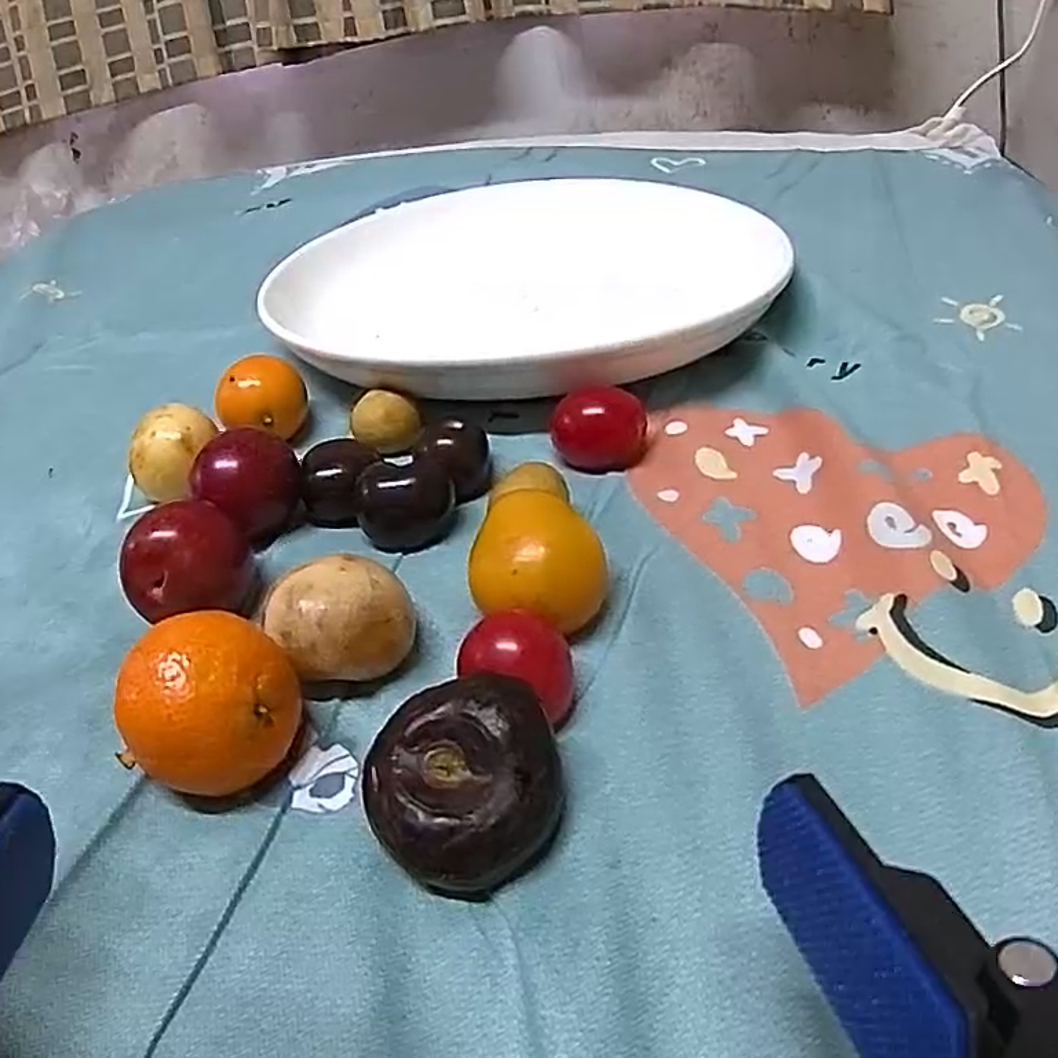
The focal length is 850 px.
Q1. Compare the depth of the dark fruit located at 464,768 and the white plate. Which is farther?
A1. the white plate

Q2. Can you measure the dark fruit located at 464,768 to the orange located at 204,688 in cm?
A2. ~6.3 cm

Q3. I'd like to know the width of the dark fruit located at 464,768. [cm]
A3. ~4.4 cm

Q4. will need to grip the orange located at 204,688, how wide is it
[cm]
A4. ~4.5 cm

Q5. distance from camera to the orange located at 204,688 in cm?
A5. ~19.0 cm

